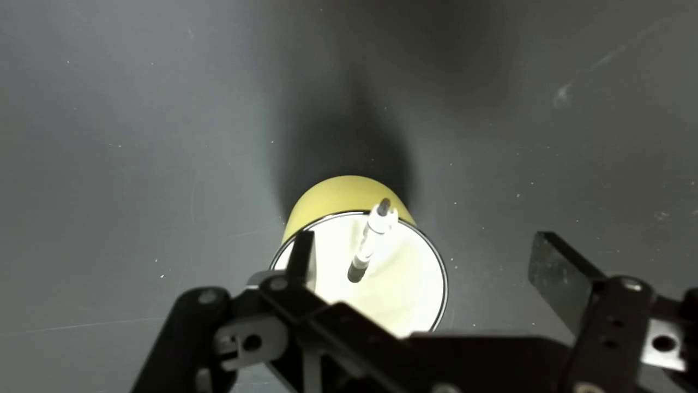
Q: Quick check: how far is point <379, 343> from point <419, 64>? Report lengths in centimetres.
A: 21.0 cm
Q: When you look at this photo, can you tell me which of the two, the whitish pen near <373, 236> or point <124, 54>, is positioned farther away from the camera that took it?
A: Point <124, 54>
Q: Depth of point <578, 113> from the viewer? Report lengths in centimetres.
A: 27.3 cm
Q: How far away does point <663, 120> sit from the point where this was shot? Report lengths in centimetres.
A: 27.8 cm
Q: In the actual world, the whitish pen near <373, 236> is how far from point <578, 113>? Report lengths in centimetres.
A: 18.4 cm
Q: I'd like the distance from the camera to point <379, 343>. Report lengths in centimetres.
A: 8.5 cm
